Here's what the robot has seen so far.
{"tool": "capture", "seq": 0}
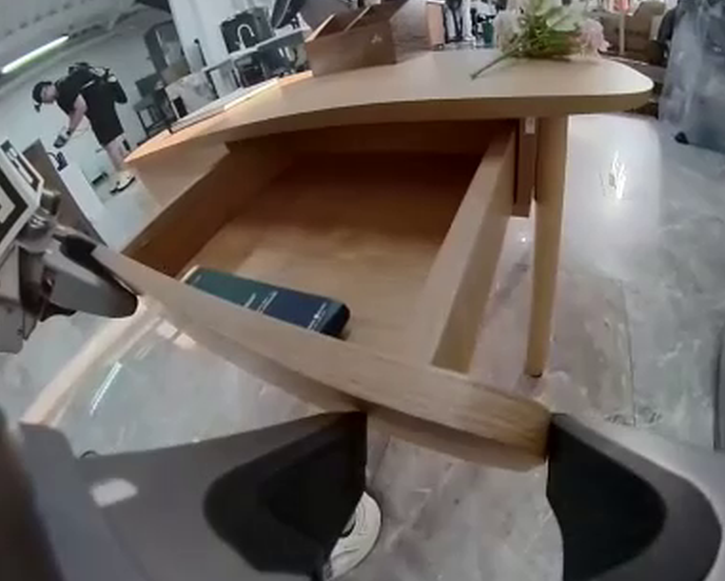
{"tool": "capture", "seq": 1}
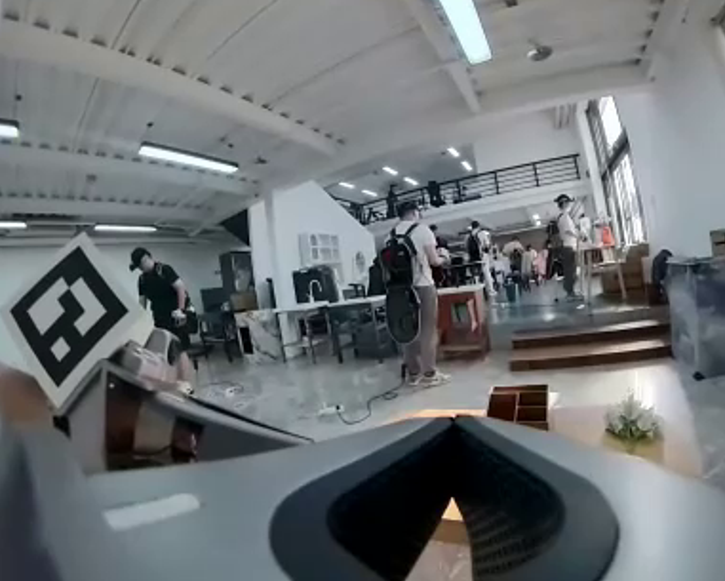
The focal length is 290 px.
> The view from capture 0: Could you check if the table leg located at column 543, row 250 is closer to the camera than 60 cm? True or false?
true
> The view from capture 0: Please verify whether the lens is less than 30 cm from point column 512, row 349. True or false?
false
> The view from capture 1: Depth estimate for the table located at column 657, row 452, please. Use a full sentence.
The table located at column 657, row 452 appears at a camera distance of 39.2 cm.
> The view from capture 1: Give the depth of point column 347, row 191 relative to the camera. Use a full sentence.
The distance from the camera to point column 347, row 191 is 493.0 cm.
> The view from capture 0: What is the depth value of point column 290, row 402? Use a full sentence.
Point column 290, row 402 sits 55.4 cm from the camera.
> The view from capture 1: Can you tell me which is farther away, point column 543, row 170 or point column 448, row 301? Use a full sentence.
Of point column 543, row 170 and point column 448, row 301, the one sitting further away is point column 543, row 170.
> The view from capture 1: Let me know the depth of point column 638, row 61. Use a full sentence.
Along the camera's viewing axis, point column 638, row 61 is 139.7 cm out.
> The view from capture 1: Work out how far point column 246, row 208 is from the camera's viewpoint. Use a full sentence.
Point column 246, row 208 sits 513.4 cm from the camera.
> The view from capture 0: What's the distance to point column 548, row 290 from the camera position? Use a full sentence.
The distance between the lens and point column 548, row 290 is 31.2 cm.
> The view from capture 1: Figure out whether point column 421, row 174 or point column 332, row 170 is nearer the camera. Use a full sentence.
From the camera's viewpoint, the closer of point column 332, row 170 and point column 421, row 174 is point column 332, row 170.
